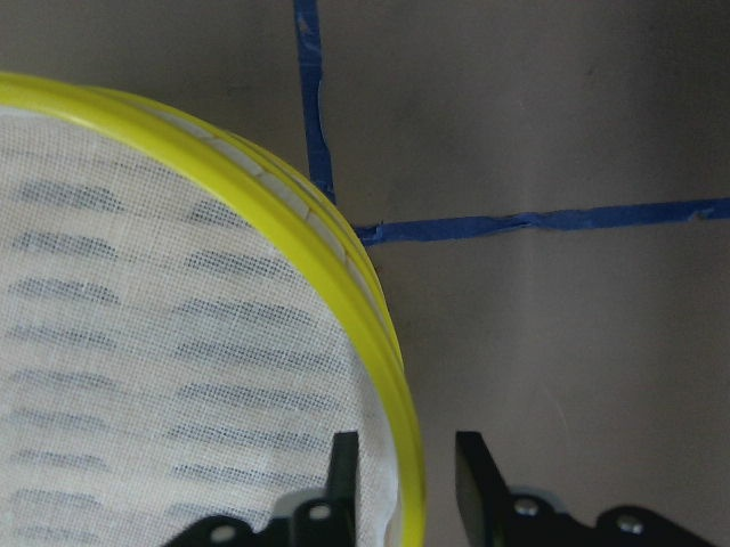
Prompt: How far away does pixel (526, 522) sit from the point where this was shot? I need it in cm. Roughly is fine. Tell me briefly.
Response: 11 cm, roughly.

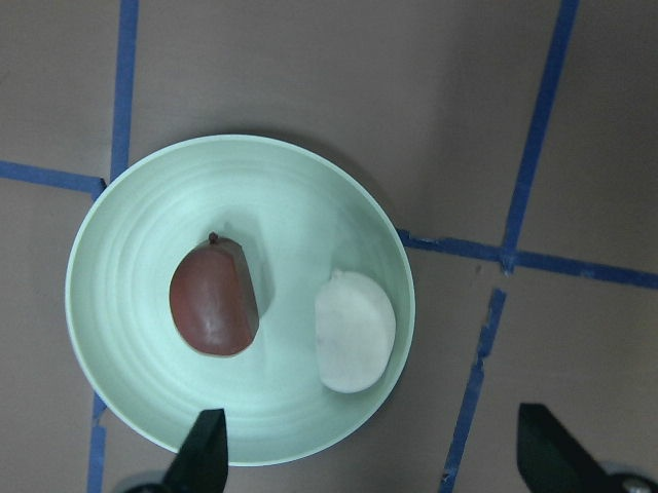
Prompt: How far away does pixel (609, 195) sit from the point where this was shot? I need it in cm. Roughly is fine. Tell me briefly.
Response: 29 cm, roughly.

